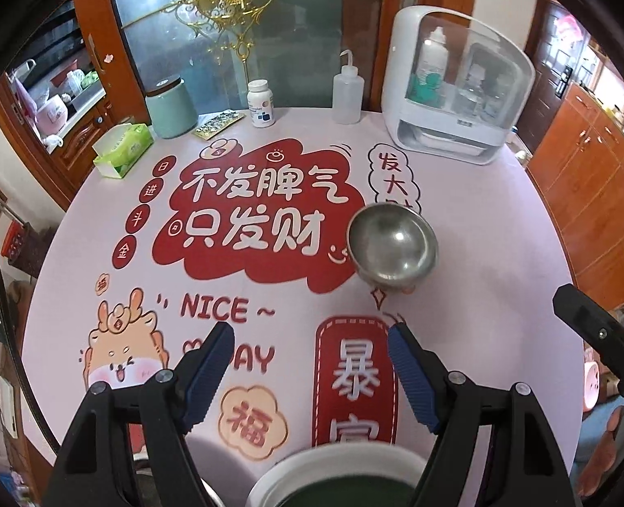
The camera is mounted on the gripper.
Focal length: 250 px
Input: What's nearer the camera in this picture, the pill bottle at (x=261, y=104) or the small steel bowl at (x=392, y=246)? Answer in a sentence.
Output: The closer one is the small steel bowl.
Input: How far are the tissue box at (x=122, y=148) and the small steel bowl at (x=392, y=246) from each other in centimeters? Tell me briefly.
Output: approx 57.0 cm
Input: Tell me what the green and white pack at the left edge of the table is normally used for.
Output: Dispensing tissues
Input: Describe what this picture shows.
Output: Dark gripper jaws reach over a table with a pink cover printed with Chinese writing and a cartoon animal, holding a metal bowl, bottles, a tissue pack and a white case with a clear front.
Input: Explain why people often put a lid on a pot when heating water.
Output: A lid keeps the heat in, so the water boils sooner.
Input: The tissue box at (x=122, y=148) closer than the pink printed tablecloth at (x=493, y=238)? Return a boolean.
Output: false
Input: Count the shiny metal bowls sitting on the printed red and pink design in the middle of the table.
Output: One
